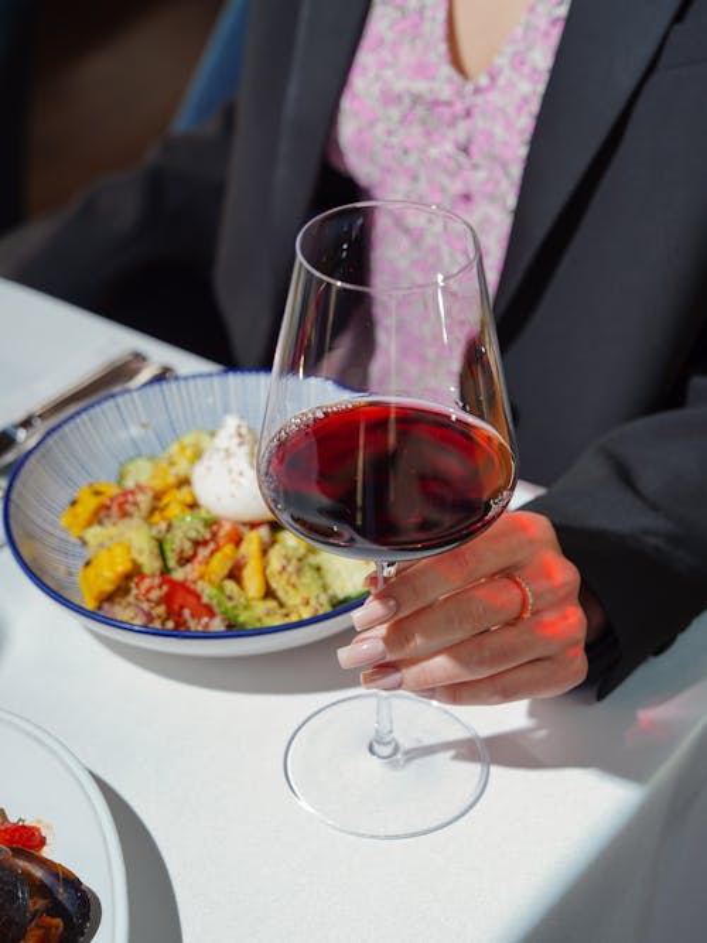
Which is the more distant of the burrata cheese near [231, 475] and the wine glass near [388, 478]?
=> burrata cheese
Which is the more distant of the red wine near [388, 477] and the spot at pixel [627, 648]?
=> spot at pixel [627, 648]
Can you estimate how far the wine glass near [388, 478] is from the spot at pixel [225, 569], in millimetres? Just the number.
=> 154
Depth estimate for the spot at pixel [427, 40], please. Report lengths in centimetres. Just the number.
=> 104.5
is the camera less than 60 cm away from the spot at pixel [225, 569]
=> No.
